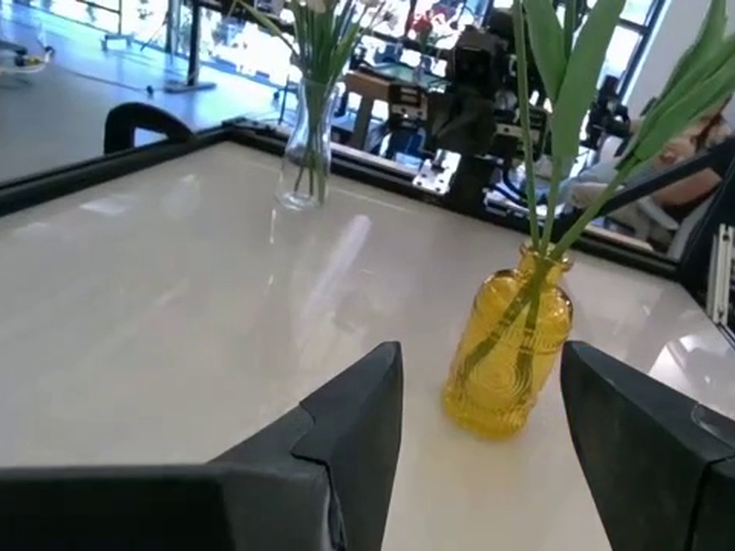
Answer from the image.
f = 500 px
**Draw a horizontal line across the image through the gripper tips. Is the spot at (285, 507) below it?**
Yes.

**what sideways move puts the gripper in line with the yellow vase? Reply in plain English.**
Lining my fingers up with the yellow vase takes a sideways move of 3.5 cm to the right.

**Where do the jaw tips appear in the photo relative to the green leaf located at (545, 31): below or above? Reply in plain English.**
The jaw tips appear below the green leaf located at (545, 31) in the photo.

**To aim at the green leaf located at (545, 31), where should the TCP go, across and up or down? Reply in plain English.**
The gripper is lined up with the green leaf located at (545, 31) once it moves 3.6 cm to the right and 8.3 cm up.

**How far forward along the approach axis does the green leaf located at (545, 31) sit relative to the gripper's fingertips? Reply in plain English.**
The fingertips would draw level with the green leaf located at (545, 31) after a forward move of 13.7 cm.

